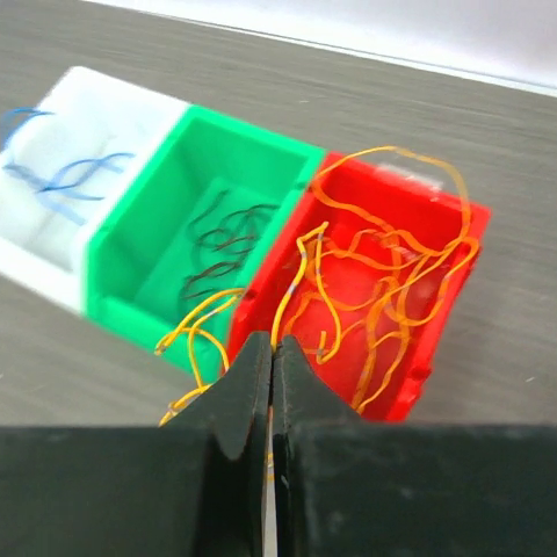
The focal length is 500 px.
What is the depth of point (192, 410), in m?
0.089
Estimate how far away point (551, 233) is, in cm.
39.9
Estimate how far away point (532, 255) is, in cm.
39.4
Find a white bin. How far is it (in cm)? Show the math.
Pixel: (114, 116)
Endpoints: (9, 278), (112, 78)
Apparent size = sqrt((112 - 9)**2 + (278 - 78)**2) = 225 px
True size ~ 18.6 cm
Distance = focal length * true size / apparent size = 500 * 18.6 / 225 = 41.3 cm
